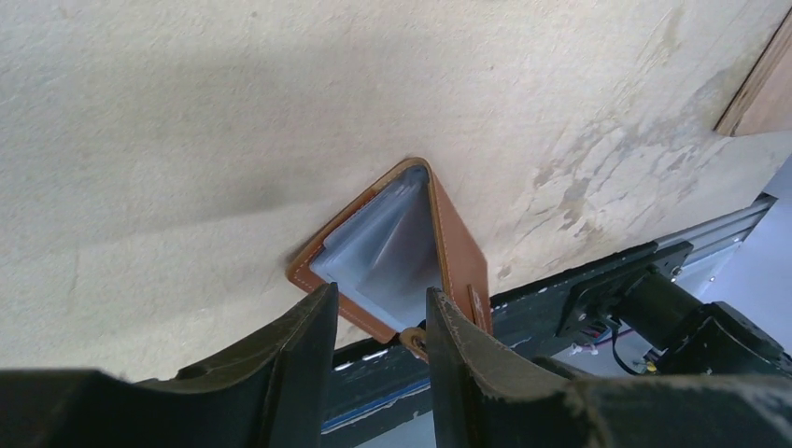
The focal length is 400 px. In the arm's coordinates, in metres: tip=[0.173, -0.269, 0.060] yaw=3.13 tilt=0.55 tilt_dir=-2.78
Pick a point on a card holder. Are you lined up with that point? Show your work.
Card holder: pixel (394, 249)
Going straight down, the gripper lands at: (337, 233)
Gap right in the picture ≈ 0.024 m
Gap up in the picture ≈ -0.013 m
Picture right, in the arm's axes = (cos(yaw), sin(yaw)) = (cos(3.13), sin(3.13)) = (-1.000, 0.012)
Picture up, in the arm's axes = (-sin(yaw), cos(yaw)) = (-0.012, -1.000)
Move = gap right × picture right + gap up × picture up = 0.024 × (-1.000, 0.012) + (-0.013) × (-0.012, -1.000) = (-0.024, 0.013) m
Goal = tip + move = (0.173, -0.269) + (-0.024, 0.013) = (0.149, -0.256) m
Distance to move = √((-0.024)² + 0.013²) = 0.027 m
Lined up (within 0.02 m)? 0.027 ≥ 0.02, so no
